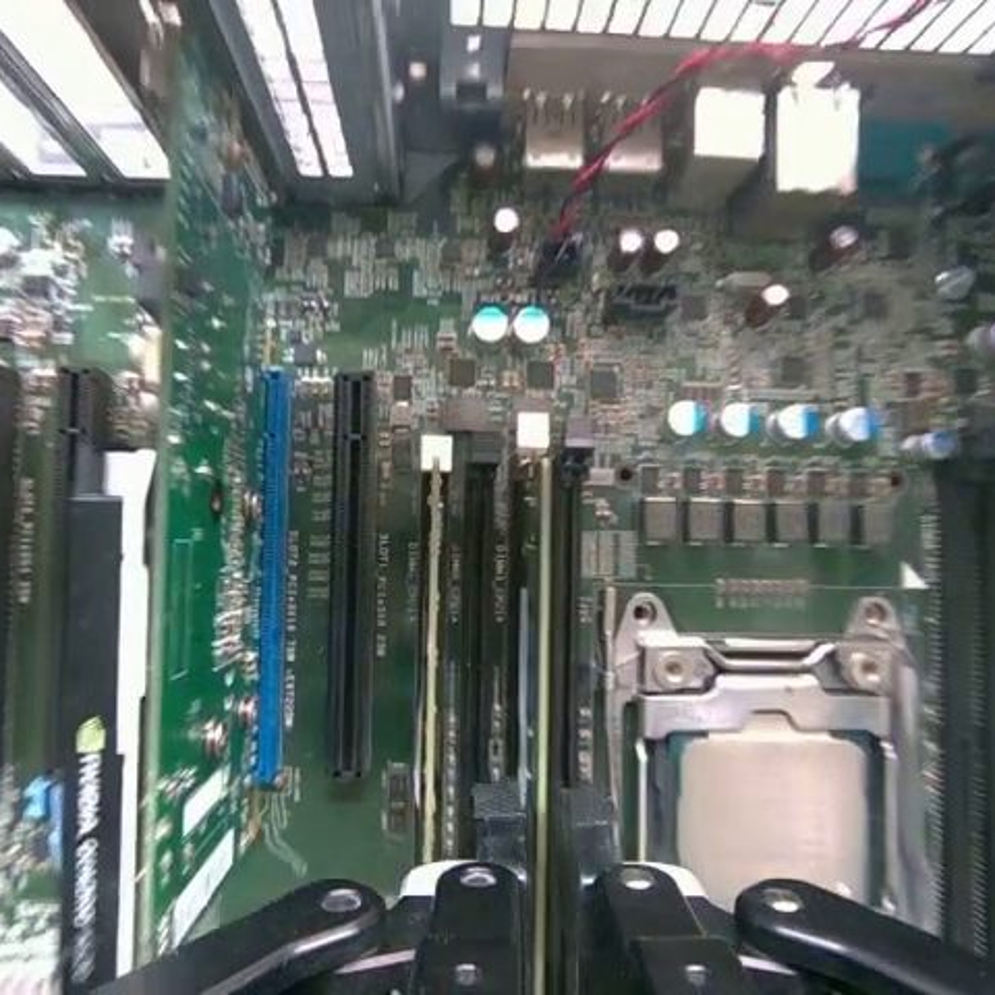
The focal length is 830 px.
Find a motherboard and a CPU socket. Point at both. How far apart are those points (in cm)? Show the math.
Motherboard: pixel (660, 396), depth ~ 19.6 cm
CPU socket: pixel (774, 797), depth ~ 18.5 cm
Difference across the image ~ 9.5 cm
Depth difference = 19.6 - 18.5 = 1.1 cm
Straight-line distance = sqrt(difference across the image**2 + depth difference**2) = sqrt(9.5**2 + 1.1**2) = 9.6 cm
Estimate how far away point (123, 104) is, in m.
0.16
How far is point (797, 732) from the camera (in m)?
0.19
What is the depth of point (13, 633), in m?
0.18
